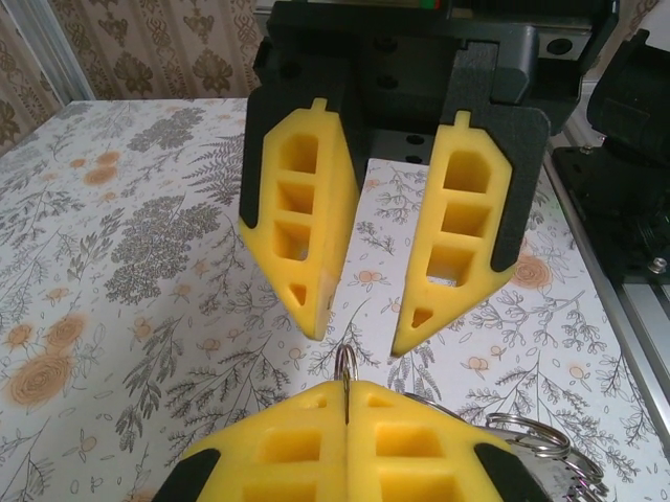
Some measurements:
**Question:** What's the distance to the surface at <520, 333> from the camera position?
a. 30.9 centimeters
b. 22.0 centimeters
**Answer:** a

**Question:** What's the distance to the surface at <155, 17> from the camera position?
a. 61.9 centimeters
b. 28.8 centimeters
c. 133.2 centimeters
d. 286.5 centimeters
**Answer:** a

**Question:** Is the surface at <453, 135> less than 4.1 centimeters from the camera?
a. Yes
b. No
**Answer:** b

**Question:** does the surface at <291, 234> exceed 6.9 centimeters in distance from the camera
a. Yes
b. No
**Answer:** a

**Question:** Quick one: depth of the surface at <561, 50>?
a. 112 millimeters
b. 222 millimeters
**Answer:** a

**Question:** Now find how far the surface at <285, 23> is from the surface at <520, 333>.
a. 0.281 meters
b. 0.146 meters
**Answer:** a

